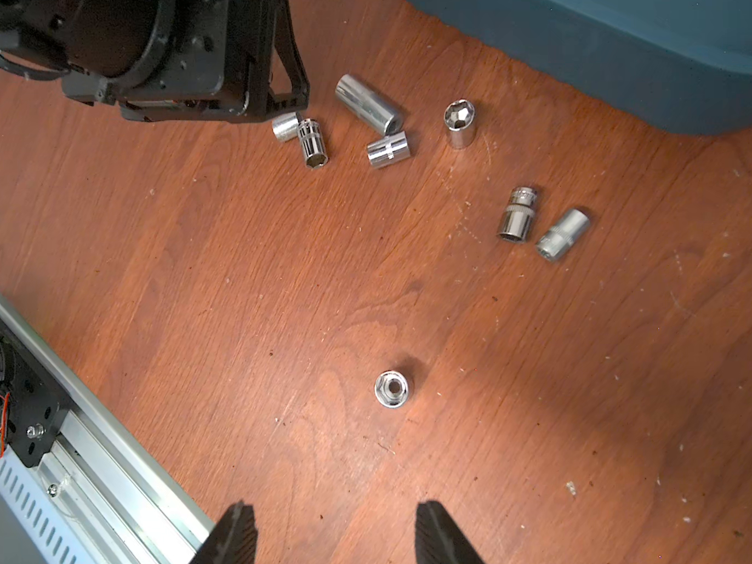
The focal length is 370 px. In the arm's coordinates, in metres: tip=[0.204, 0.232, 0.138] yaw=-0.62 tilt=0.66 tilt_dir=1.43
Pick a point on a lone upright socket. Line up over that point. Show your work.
Lone upright socket: at (391, 388)
Where the gripper would land: (418, 435)
Error right in the image ~ -0.014 m
Error up in the image ~ 0.026 m
Image right, in the arm's axes = (cos(yaw), sin(yaw)) = (cos(-0.62), sin(-0.62)) = (0.814, -0.581)
Image up, in the arm's axes = (-sin(yaw), cos(yaw)) = (0.581, 0.814)
Move = error right * image right + error up * image up = -0.014 * (0.814, -0.581) + 0.026 * (0.581, 0.814) = (0.004, 0.029) m
Target = tip + move = (0.204, 0.232) + (0.004, 0.029) = (0.208, 0.261) m
Length of the move = sqrt(0.004**2 + 0.029**2) = 0.029 m
Already lined up (within 0.02 m)? 0.029 >= 0.02, so no
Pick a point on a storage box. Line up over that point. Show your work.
Storage box: at (625, 61)
Where the gripper would land: (418, 435)
Error right in the image ~ 0.097 m
Error up in the image ~ 0.157 m
Image right, in the arm's axes = (cos(yaw), sin(yaw)) = (cos(-0.62), sin(-0.62)) = (0.814, -0.581)
Image up, in the arm's axes = (-sin(yaw), cos(yaw)) = (0.581, 0.814)
Move = error right * image right + error up * image up = 0.097 * (0.814, -0.581) + 0.157 * (0.581, 0.814) = (0.170, 0.071) m
Target = tip + move = (0.204, 0.232) + (0.170, 0.071) = (0.374, 0.303) m
Length of the move = sqrt(0.170**2 + 0.071**2) = 0.184 m
Already lined up (within 0.02 m)? 0.184 >= 0.02, so no
